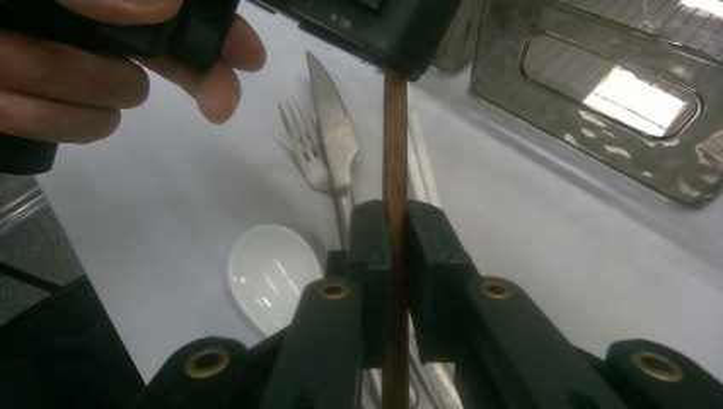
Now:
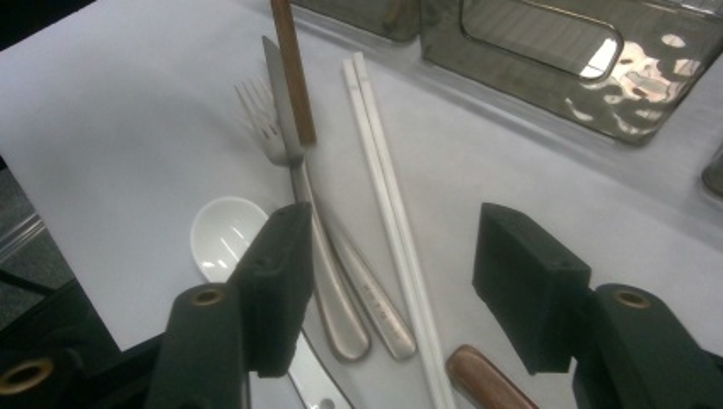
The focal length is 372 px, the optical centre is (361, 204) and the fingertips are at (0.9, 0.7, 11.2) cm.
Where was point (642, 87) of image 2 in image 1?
[714, 154]
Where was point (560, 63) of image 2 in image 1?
[622, 117]
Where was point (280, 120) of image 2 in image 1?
[323, 143]
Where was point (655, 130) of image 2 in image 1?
[718, 195]
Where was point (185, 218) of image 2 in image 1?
[221, 247]
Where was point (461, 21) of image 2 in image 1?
[522, 62]
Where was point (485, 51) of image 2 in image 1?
[539, 93]
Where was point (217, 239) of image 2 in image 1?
[257, 272]
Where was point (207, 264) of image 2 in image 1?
[246, 299]
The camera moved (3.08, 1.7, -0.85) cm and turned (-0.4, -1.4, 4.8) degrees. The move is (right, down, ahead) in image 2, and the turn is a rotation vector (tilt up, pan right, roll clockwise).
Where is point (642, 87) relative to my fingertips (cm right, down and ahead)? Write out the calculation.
In image 1: (714, 154)
Lens distortion: small
With the camera's turn undone = (714, 154) rotated by (0.4, 1.4, -4.8) degrees = (726, 120)
Shift in x = 726 - 642 = 84 px
Pixels from centre = 726 - 361 = 365 px
Depth = (focal length * move right - pixels from centre * move ahead) / shift = (372 * 3.08 - 365 * (-0.85)) / 84 = (1145.76 - (-310.25)) / 84 = 1456.01 / 84 = 17.3 cm
Right of the camera ~ 13.2 cm
Down from the camera ~ -5.5 cm
From the fingertips = (right, down, depth) - fingertips = (13.2, -5.5, 17.3) - (0.9, 0.7, 11.2) = (12.3, -6.2, 6.1) cm
If I closed now, would that point be between the fingertips? no
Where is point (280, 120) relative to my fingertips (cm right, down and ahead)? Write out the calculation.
In image 1: (323, 143)
Lens distortion: small
With the camera's turn undone = (323, 143) rotated by (0.4, 1.4, -4.8) degrees = (327, 143)
Shift in x = 327 - 280 = 47 px
Pixels from centre = 327 - 361 = -34 px
Depth = (focal length * move right - pixels from centre * move ahead) / shift = (372 * 3.08 - (-34) * (-0.85)) / 47 = (1145.76 - 28.9) / 47 = 1116.86 / 47 = 23.8 cm
Right of the camera = (x - centre x) * depth / focal length = (280 - 361) * 23.8 / 372 = -5.2 cm
Down from the camera = (y - centre y) * depth / focal length = (120 - 204) * 23.8 / 372 = -5.4 cm
From the fingertips = (right, down, depth) - fingertips = (-5.2, -5.4, 23.8) - (0.9, 0.7, 11.2) = (-6.1, -6.1, 12.6) cm
If I closed now, would that point be between the fingertips? no
